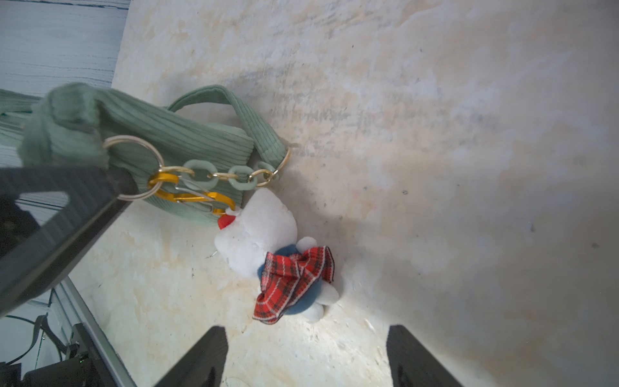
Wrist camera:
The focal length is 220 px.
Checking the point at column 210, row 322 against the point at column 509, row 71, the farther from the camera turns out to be the point at column 210, row 322.
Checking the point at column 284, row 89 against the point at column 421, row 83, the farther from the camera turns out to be the point at column 284, row 89.
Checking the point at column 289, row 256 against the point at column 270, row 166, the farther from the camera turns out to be the point at column 270, row 166.
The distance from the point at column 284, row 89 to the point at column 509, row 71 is 15.4 cm.
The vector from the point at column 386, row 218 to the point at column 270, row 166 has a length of 9.8 cm.
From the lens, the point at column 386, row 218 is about 13.8 cm away.
